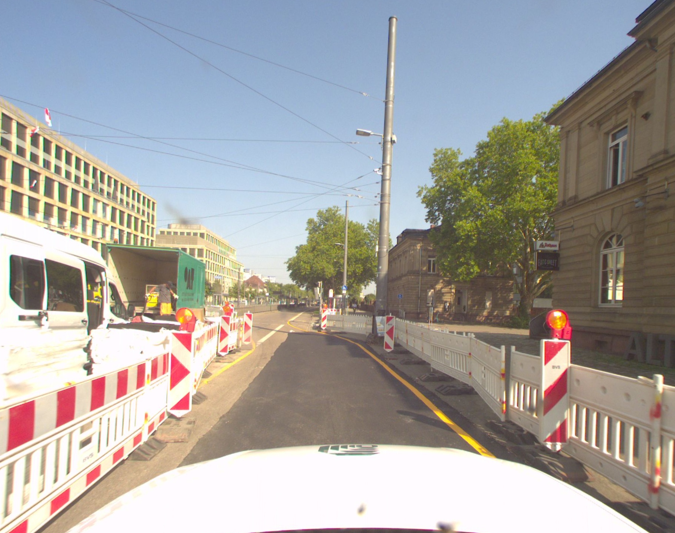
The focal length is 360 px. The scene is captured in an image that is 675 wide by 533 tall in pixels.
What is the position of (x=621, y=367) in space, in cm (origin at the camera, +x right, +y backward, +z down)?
(782, -960, 275)

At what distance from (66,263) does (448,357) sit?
7247 millimetres

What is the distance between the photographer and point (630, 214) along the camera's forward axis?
12.5m

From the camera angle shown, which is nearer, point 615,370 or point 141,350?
point 141,350

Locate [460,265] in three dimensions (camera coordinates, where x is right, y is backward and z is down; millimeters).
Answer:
(11381, -33351, 35)

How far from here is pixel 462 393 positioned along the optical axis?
643cm

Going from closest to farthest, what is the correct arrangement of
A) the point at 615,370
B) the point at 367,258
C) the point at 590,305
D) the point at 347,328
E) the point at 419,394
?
the point at 419,394
the point at 615,370
the point at 590,305
the point at 347,328
the point at 367,258

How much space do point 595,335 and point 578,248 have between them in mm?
3632

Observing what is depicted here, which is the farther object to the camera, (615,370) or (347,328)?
(347,328)

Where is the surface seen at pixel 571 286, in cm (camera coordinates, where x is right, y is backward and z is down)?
(986, -1507, 86)

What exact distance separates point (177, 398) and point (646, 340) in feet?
41.4

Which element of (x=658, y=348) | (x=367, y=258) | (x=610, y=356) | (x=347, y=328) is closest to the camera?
(x=658, y=348)

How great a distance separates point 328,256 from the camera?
190 ft

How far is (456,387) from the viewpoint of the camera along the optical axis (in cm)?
665

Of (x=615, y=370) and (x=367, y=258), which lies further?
(x=367, y=258)

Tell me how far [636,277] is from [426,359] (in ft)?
26.8

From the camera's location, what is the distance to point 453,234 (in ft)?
124

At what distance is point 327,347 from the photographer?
12.5 meters

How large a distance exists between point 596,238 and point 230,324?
1379 cm

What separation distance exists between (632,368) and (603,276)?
5.40 m

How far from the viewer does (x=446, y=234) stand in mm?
40221

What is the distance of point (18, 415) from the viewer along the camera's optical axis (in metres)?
2.13

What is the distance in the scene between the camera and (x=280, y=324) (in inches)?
978
